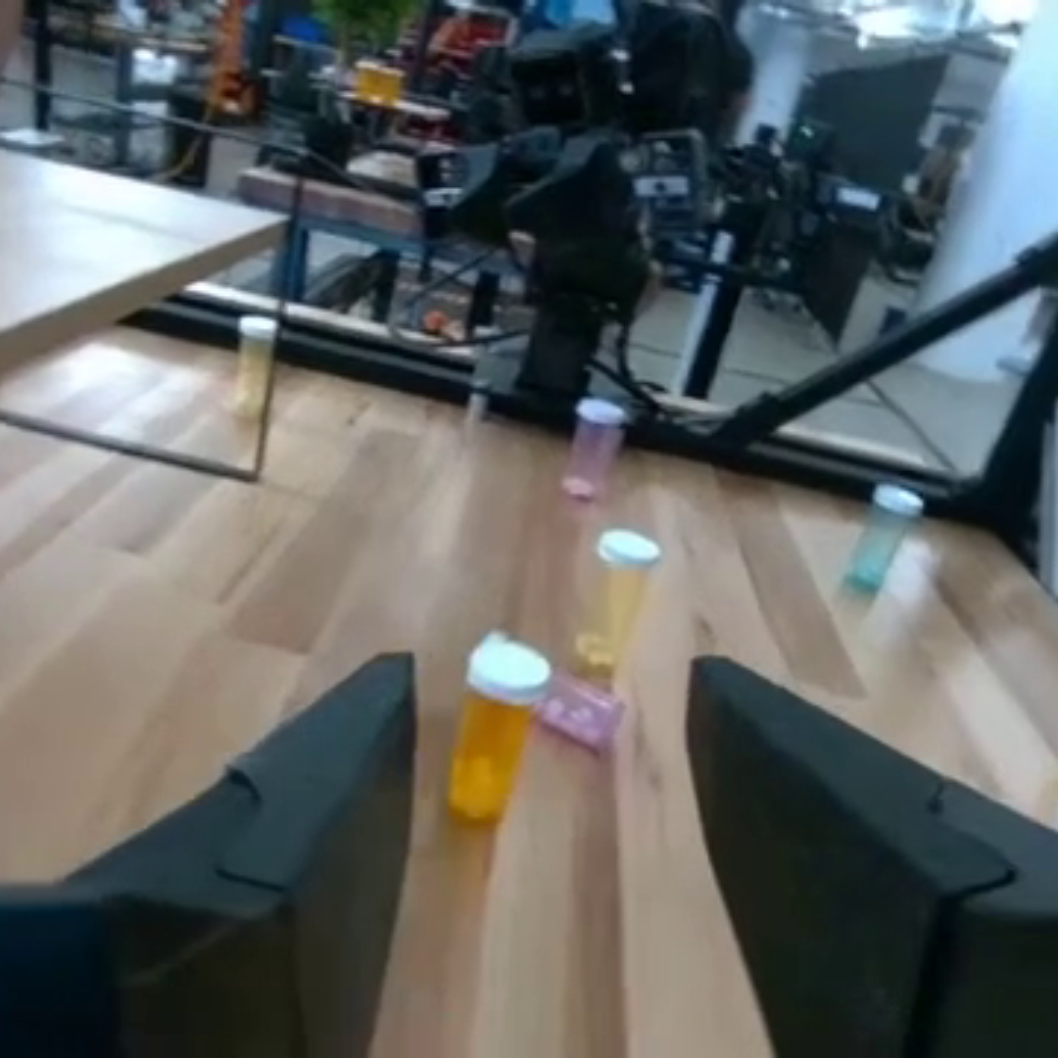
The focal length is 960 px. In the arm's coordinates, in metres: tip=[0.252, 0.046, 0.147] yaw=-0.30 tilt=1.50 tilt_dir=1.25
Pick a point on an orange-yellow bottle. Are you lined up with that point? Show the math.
Orange-yellow bottle: at (512, 674)
Where the gripper would land if lowered vertically: below the image
Gap right in the image ≈ 0.024 m
Gap up in the image ≈ 0.176 m
Image right, in the arm's axes = (cos(yaw), sin(yaw)) = (cos(-0.30), sin(-0.30)) = (0.955, -0.296)
Image up, in the arm's axes = (-sin(yaw), cos(yaw)) = (0.296, 0.955)
Move = gap right * image right + gap up * image up = 0.024 * (0.955, -0.296) + 0.176 * (0.296, 0.955) = (0.075, 0.161) m
Target = tip + move = (0.252, 0.046) + (0.075, 0.161) = (0.327, 0.207) m
Distance to move = sqrt(0.075^2 + 0.161^2) = 0.178 m
Lined up (within 0.02 m)? 0.178 >= 0.02, so no
